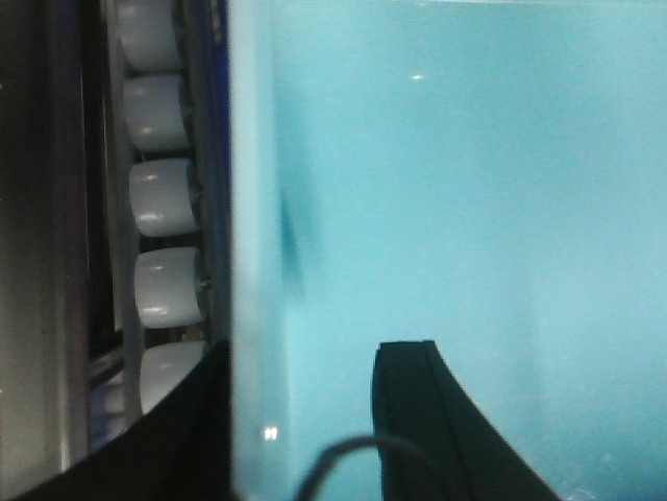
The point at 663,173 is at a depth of 7.6 in.
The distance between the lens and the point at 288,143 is 8.9 in.
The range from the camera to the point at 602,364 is 7.6 in.
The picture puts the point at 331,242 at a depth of 8.5 in.
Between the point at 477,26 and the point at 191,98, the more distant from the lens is the point at 191,98.
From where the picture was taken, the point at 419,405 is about 3.3 in away.
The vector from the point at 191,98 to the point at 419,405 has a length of 6.9 in.
